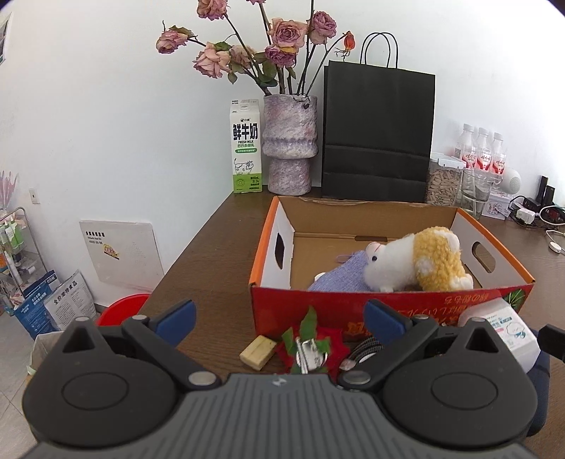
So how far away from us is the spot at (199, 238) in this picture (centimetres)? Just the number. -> 45.4
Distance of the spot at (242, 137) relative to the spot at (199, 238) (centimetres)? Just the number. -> 28.3
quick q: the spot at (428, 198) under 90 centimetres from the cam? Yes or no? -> yes
